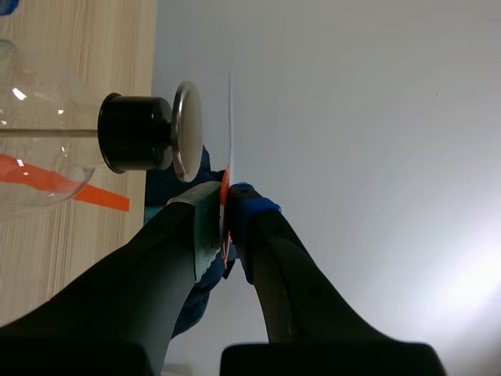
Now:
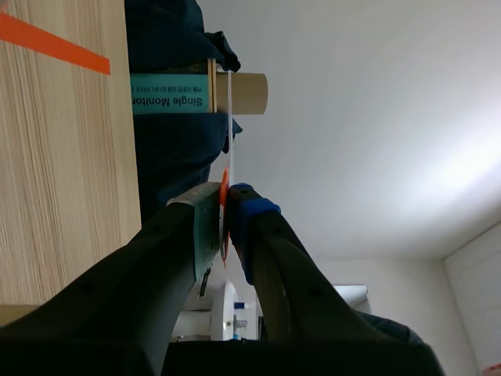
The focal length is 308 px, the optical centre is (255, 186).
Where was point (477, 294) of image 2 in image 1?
out of view
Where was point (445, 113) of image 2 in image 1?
[436, 235]
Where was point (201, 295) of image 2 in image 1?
out of view
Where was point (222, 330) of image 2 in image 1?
out of view
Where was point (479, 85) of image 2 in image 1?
[461, 210]
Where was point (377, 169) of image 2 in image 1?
[380, 291]
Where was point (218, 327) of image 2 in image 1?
out of view
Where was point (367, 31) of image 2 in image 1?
[352, 166]
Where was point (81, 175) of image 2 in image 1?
hidden
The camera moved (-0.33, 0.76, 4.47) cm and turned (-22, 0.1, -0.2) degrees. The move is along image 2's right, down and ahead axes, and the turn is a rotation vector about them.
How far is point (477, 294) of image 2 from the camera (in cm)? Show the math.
Match in image 1: out of view, so can't triangulate
Estimated depth ≈ 202.2 cm
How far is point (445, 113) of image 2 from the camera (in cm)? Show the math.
Match in image 1: (436, 235)
Lens distortion: small
With the camera's turn undone = (436, 235) rotated by (22, -0.1, 0.2) degrees = (438, 116)
Shift in x = 438 - 445 = -7 px, too small to triangulate
Estimated depth ≈ 114.9 cm
